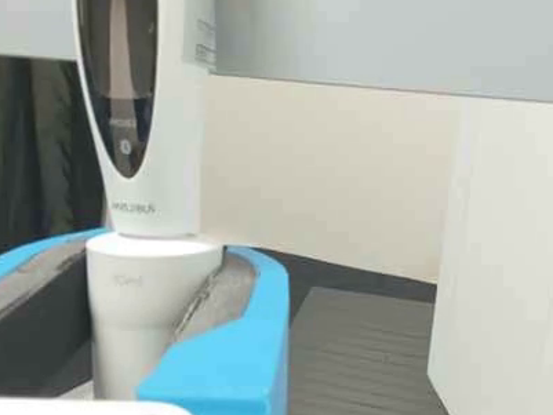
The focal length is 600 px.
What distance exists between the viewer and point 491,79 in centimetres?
14.9

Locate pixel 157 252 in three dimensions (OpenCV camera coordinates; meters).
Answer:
(-0.023, 0.009, 0.120)

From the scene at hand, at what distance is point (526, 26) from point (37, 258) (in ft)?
0.399

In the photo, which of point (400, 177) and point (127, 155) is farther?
point (400, 177)

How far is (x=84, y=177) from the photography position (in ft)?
3.766

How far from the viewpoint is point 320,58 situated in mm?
170

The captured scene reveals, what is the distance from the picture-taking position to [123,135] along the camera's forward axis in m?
0.122

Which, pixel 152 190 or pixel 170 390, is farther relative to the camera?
pixel 152 190

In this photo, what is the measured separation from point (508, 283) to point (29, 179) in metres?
0.899

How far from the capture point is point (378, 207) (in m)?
1.013

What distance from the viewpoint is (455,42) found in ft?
0.496

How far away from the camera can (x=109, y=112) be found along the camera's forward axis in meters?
0.122

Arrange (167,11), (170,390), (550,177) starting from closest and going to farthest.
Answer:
(170,390) < (167,11) < (550,177)

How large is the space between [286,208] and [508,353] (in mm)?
743

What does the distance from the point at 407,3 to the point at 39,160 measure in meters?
1.013

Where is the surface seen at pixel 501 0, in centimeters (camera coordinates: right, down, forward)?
(5.5, -5.1, 14.4)

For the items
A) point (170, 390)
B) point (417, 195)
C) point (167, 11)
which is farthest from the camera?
point (417, 195)

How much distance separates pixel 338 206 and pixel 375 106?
187mm

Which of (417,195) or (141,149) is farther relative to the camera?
(417,195)

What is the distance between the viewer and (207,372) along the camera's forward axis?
84mm

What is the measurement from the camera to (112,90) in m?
0.120

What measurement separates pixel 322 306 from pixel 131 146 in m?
0.589

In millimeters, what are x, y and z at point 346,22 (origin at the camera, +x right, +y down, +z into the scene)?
(19, -51, 164)
